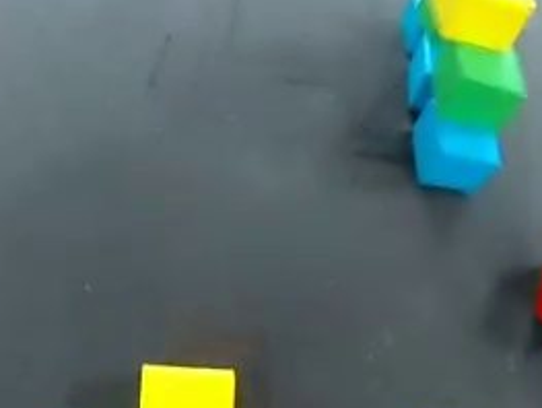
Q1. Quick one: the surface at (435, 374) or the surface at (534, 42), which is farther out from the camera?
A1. the surface at (534, 42)

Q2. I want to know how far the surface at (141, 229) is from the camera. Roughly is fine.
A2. approx. 18cm

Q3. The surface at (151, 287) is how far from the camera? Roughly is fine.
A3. approx. 17cm

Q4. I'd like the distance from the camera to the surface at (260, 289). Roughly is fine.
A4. approx. 17cm

